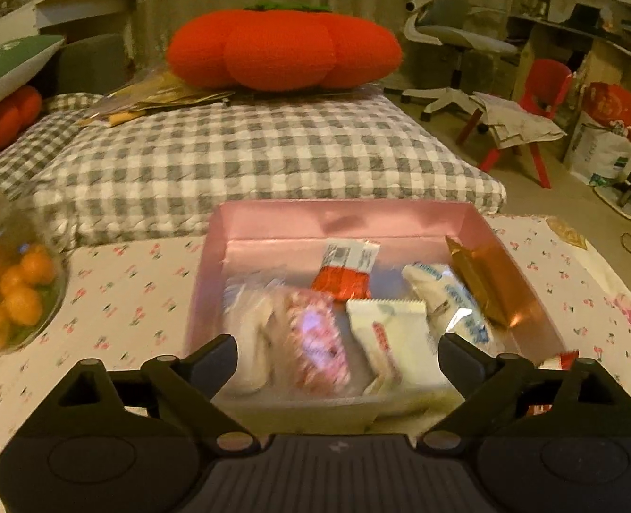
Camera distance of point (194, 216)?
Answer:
13.6 in.
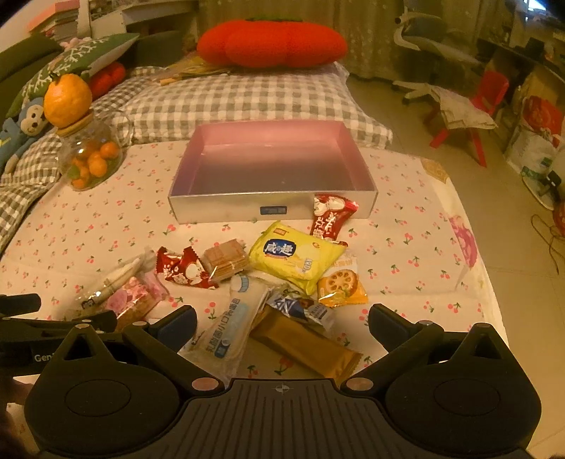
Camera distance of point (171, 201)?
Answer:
11.7 in.
